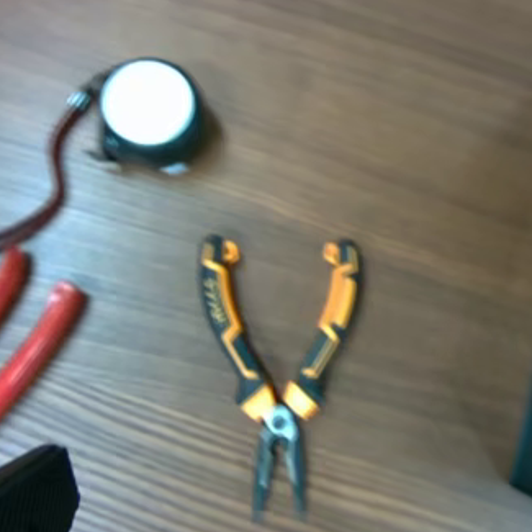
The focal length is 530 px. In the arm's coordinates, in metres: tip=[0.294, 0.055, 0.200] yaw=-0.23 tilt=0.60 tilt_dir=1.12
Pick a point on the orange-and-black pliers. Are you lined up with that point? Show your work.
Orange-and-black pliers: pixel (279, 424)
Where the gripper would land, going straight down: (269, 389)
Offset right in the picture ≈ 0.007 m
Offset up in the picture ≈ -0.019 m
Picture right, in the arm's axes = (cos(yaw), sin(yaw)) = (cos(-0.23), sin(-0.23)) = (0.974, -0.228)
Picture up, in the arm's axes = (-sin(yaw), cos(yaw)) = (0.228, 0.974)
Move = offset right * picture right + offset up * picture up = 0.007 * (0.974, -0.228) + (-0.019) * (0.228, 0.974) = (0.002, -0.020) m
New position = tip + move = (0.294, 0.055) + (0.002, -0.020) = (0.296, 0.035) m
Length of the move = sqrt(0.002^2 + (-0.020)^2) = 0.02010 m
Lined up (within 0.02 m)? 0.02010 >= 0.02, so no
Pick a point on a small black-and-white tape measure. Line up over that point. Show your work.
Small black-and-white tape measure: pixel (151, 113)
Where the gripper would land, going straight down: (269, 389)
Offset right in the picture ≈ -0.065 m
Offset up in the picture ≈ 0.143 m
Picture right, in the arm's axes = (cos(yaw), sin(yaw)) = (cos(-0.23), sin(-0.23)) = (0.974, -0.228)
Picture up, in the arm's axes = (-sin(yaw), cos(yaw)) = (0.228, 0.974)
Move = offset right * picture right + offset up * picture up = -0.065 * (0.974, -0.228) + 0.143 * (0.228, 0.974) = (-0.031, 0.154) m
New position = tip + move = (0.294, 0.055) + (-0.031, 0.154) = (0.263, 0.209) m
Length of the move = sqrt((-0.031)^2 + 0.154^2) = 0.157 m
Already lined up (within 0.02 m)? 0.157 >= 0.02, so no
